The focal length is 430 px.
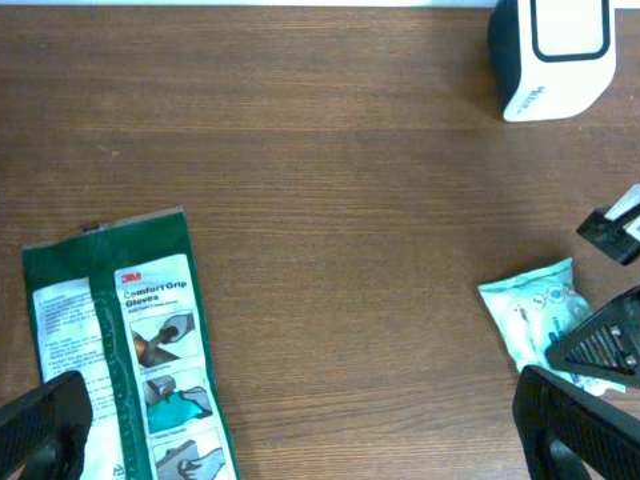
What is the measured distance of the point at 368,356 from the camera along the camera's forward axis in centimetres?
36.8

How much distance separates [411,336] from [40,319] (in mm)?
310

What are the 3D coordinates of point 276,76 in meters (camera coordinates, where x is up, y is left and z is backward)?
(0.164, 0.044, -0.433)

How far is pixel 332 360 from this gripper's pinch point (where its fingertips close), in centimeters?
27.8

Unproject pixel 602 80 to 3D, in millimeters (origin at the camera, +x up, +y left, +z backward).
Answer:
(144, -255, -398)

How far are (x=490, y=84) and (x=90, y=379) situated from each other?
463mm

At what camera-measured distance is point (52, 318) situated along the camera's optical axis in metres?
0.345

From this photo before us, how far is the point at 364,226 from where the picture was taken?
0.399m

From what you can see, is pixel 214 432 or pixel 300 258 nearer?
pixel 214 432

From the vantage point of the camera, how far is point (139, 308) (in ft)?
1.139

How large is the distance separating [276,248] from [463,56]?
11.22 inches

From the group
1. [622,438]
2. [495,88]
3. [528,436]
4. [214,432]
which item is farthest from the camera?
[495,88]

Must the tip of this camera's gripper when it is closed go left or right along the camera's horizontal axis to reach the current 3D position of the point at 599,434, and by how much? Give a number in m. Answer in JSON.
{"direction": "right", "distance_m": 0.050}

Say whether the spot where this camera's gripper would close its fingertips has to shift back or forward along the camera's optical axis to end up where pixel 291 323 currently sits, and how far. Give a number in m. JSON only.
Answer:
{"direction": "forward", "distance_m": 0.275}

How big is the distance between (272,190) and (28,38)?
294 millimetres

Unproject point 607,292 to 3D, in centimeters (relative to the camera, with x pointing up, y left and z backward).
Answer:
(-4.9, -26.4, -40.3)

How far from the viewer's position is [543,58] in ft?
1.267

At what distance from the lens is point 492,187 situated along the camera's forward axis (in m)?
0.421

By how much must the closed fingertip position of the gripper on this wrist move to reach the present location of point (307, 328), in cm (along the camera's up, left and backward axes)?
(-4.2, 0.7, -27.5)

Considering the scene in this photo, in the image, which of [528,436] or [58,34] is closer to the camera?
[528,436]

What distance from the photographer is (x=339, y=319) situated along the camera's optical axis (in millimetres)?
375

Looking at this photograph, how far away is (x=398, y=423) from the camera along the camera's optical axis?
35.7 cm

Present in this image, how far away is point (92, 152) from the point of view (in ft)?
1.294

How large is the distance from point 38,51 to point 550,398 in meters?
0.513

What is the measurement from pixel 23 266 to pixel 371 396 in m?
0.317

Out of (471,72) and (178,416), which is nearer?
(178,416)

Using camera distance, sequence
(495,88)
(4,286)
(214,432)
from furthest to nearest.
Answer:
(495,88), (4,286), (214,432)
